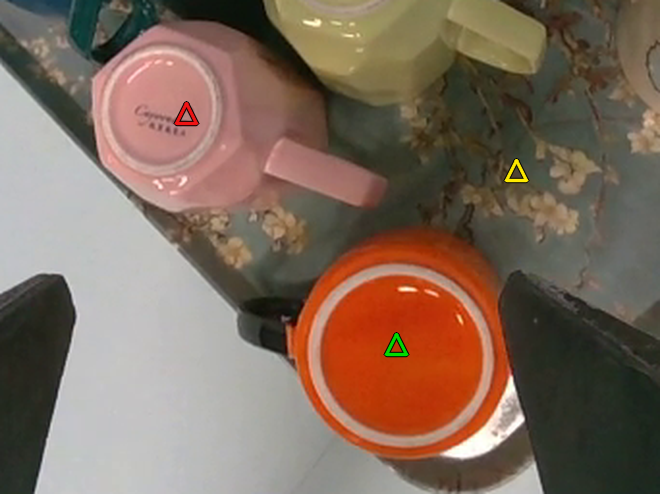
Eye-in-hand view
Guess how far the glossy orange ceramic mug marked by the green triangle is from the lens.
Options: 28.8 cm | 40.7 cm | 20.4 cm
28.8 cm
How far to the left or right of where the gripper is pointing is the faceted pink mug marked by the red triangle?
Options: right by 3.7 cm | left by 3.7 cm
left by 3.7 cm
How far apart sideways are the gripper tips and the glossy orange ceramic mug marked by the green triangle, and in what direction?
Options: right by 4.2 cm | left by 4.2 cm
right by 4.2 cm
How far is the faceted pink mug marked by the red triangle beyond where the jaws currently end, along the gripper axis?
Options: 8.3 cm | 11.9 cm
11.9 cm
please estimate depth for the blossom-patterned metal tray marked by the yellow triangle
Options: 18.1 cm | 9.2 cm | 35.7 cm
35.7 cm
